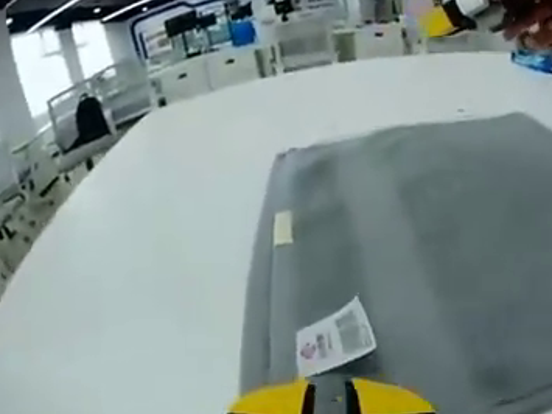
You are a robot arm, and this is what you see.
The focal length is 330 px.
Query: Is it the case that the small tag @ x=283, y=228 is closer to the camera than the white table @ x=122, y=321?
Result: nope
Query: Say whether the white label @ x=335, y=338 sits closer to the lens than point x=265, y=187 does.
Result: yep
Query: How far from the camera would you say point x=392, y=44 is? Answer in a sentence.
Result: The z-distance from the camera to point x=392, y=44 is 234.6 centimetres.
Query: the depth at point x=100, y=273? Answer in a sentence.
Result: The range from the camera to point x=100, y=273 is 29.9 centimetres.
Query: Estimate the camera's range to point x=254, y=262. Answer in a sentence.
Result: Point x=254, y=262 appears at a camera distance of 25.5 centimetres.
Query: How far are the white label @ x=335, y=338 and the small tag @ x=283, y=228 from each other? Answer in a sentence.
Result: The distance from the white label @ x=335, y=338 to the small tag @ x=283, y=228 is 12.7 centimetres.
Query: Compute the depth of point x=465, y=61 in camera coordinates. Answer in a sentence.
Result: The range from the camera to point x=465, y=61 is 78.3 centimetres.
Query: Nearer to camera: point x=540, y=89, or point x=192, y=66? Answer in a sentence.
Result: Of point x=540, y=89 and point x=192, y=66, the camera is closer to point x=540, y=89.
